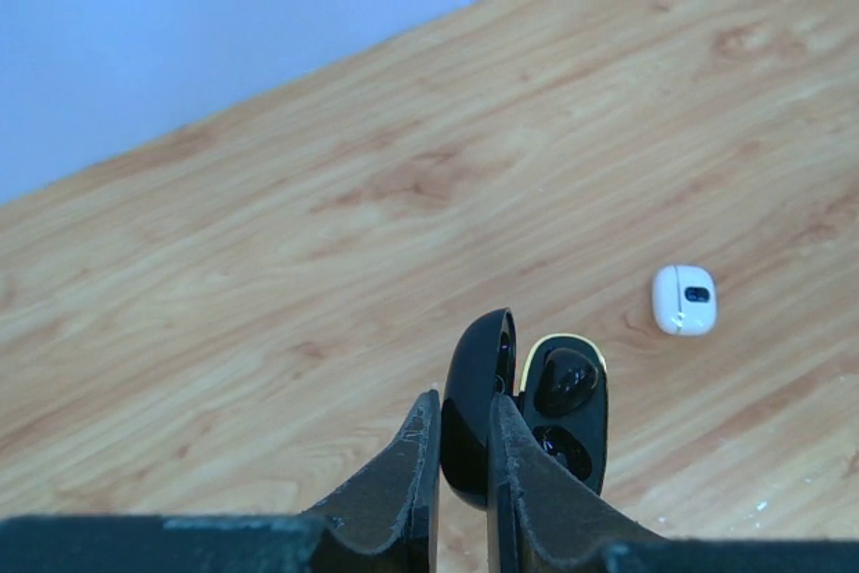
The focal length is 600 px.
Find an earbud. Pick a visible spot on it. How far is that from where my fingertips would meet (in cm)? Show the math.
Where the fingertips would meet: pixel (467, 408), depth ≈ 14.9 cm
Earbud: pixel (570, 377), depth ≈ 15.7 cm
Forward = object depth - fingertip depth = 15.7 - 14.9 = 0.8 cm
Right of the fingertips ≈ 2.7 cm
Down from the fingertips ≈ -0.7 cm
Distance = √(forward² + right² + down²) = √(0.8² + 2.7² + (-0.7)²) = 2.9 cm
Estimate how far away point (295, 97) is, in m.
0.52
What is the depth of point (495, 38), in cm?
54.0
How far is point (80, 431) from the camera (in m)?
0.43
